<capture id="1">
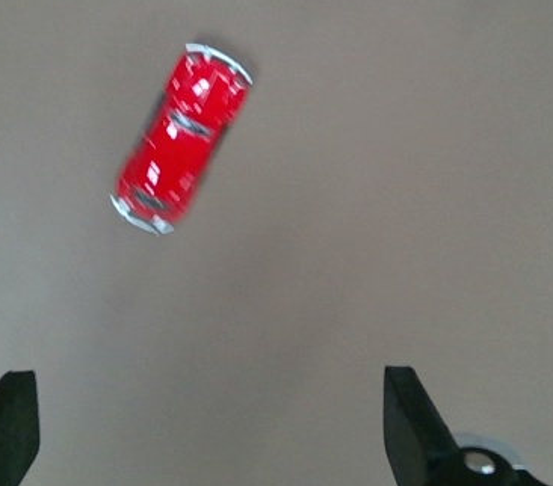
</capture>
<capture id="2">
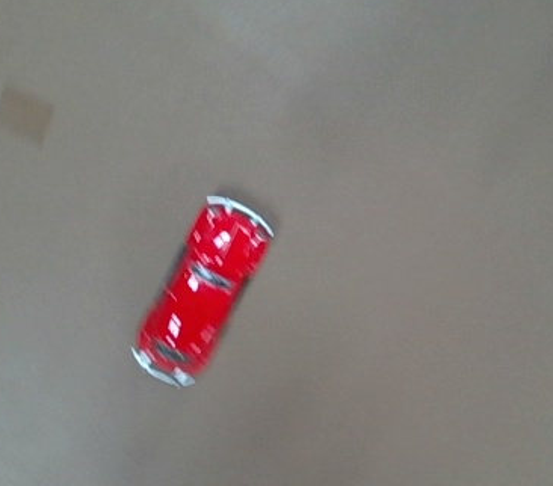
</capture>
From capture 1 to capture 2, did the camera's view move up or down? up
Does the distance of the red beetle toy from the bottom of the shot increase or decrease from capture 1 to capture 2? decrease
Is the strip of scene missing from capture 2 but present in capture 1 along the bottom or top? bottom
